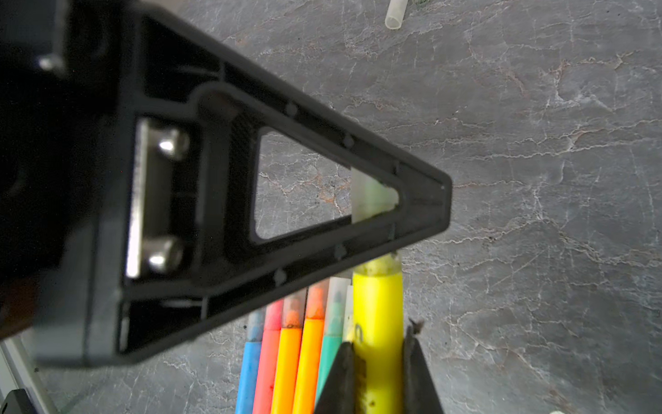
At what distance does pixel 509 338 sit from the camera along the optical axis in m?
0.163

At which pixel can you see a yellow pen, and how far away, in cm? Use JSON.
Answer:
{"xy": [379, 300], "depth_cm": 8.3}

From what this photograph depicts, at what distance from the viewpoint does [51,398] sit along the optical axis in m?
0.398

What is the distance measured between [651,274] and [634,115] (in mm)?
83

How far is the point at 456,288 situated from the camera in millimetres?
184

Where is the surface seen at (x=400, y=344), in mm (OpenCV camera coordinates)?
(19, 35, 84)

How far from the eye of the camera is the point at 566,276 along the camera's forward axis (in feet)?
0.503

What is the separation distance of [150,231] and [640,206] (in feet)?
0.695

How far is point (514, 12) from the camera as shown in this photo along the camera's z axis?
8.01 inches

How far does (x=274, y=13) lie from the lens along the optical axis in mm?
372

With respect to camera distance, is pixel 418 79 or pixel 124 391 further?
pixel 124 391

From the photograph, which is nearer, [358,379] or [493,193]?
[358,379]

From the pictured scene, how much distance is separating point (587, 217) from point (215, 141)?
0.615 ft

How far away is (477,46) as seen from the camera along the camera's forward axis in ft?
0.703

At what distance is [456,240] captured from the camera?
0.191m

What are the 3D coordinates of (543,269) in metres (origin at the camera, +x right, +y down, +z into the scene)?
(0.120, 0.033, 0.160)

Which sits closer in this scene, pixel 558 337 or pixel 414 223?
pixel 414 223

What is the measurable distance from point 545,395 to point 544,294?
47 mm
